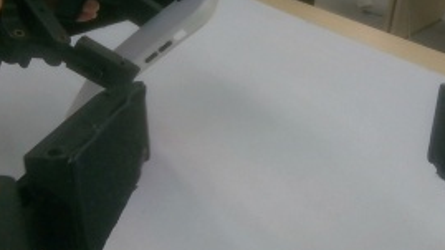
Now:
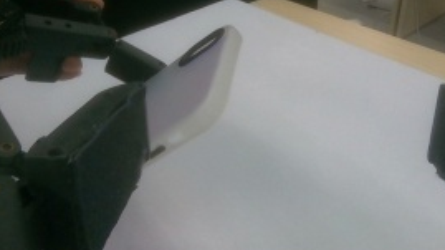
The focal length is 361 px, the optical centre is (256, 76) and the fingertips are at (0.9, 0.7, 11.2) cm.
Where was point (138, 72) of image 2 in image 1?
[142, 13]
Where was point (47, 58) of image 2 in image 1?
out of view
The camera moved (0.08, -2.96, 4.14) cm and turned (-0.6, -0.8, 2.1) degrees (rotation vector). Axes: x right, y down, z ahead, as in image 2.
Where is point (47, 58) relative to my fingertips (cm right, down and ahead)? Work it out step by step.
In image 1: out of view, so can't triangulate
Depth ≈ 21.0 cm
Right of the camera = (x - centre x) × depth / focal length = (47 - 256) × 21.0 / 361 = -12.2 cm
Down from the camera = (y - centre y) × depth / focal length = (58 - 76) × 21.0 / 361 = -1.0 cm
Offset = (right, down, depth) - fingertips = (-12.2, -1.0, 21.0) - (0.9, 0.7, 11.2) = (-13.1, -1.7, 9.8) cm
Between the fingers? no
